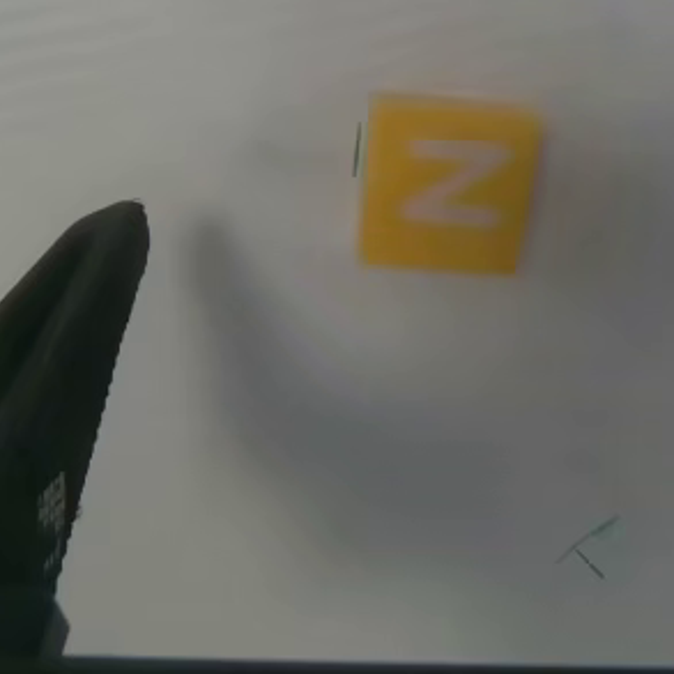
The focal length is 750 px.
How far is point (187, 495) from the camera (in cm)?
16.9
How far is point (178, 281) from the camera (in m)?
0.151
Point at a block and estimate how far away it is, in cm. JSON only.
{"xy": [452, 148], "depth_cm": 12.8}
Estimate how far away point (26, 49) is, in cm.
13.5
